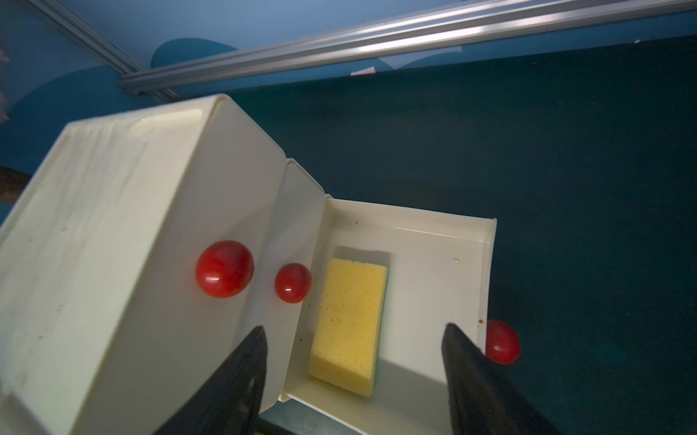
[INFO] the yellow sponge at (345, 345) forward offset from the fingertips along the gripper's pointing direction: 4.1 inches
